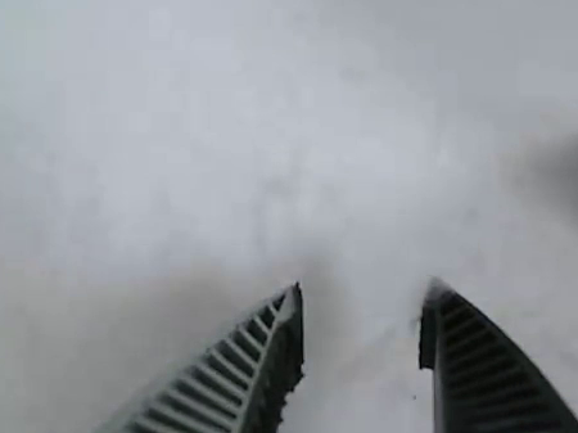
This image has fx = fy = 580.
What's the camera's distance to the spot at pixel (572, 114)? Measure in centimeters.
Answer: ~17.3 cm.
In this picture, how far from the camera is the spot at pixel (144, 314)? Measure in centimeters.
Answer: ~15.5 cm.
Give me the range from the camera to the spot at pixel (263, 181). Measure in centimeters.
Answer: ~16.6 cm.
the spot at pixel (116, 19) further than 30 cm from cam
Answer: No.
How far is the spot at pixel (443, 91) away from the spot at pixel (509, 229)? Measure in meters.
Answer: ~0.046 m.
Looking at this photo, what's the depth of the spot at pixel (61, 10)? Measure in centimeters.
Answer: ~18.3 cm.
